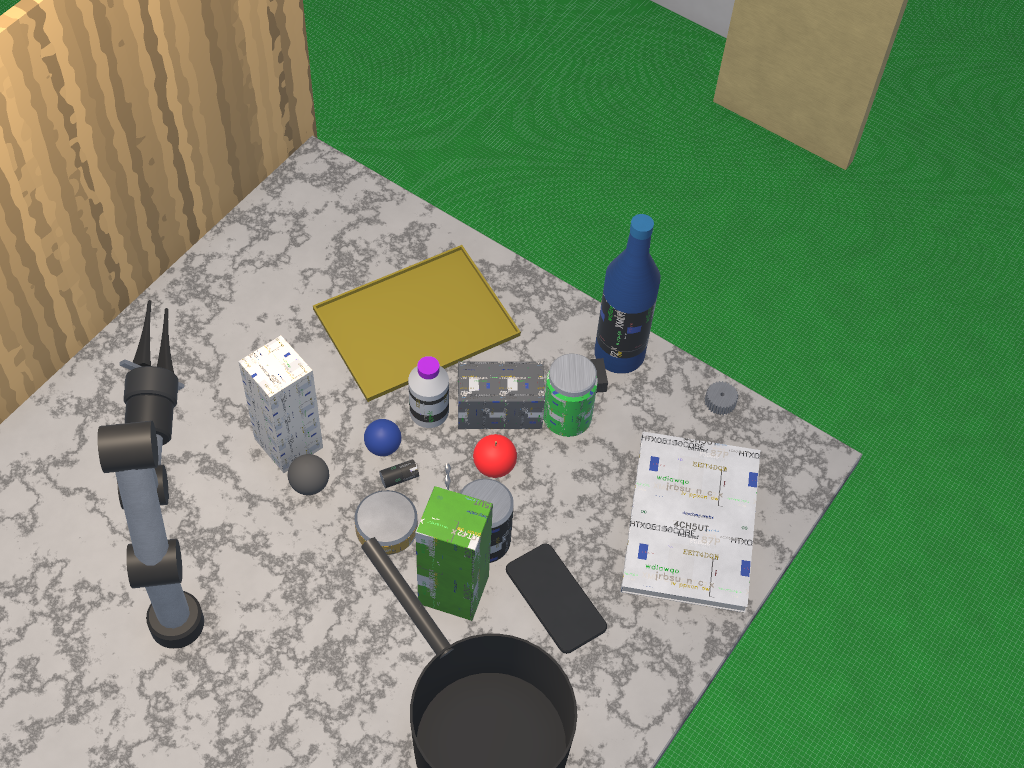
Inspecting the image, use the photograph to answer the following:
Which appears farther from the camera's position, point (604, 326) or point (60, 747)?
point (604, 326)

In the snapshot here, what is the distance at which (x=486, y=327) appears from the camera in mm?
2194

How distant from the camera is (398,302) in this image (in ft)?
7.26

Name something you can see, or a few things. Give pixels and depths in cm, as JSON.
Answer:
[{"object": "jar", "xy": [570, 395], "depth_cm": 200.6}]

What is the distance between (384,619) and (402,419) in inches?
12.22

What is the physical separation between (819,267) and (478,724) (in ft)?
5.89

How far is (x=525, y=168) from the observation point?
11.366 ft

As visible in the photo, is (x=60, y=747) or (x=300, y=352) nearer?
(x=60, y=747)

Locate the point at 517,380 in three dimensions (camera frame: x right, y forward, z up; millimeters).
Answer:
(8, 2057, 5)

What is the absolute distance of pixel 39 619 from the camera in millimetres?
1914

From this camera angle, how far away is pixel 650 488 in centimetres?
203.5

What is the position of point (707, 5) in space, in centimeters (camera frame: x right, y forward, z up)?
(49.1, 368.6, 95.0)

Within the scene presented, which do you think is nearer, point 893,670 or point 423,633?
point 423,633

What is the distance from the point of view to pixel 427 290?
222.7cm

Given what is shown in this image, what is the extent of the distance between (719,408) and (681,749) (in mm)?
867

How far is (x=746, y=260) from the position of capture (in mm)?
3338

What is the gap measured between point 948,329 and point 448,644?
184.6 cm

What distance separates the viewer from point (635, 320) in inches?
80.71
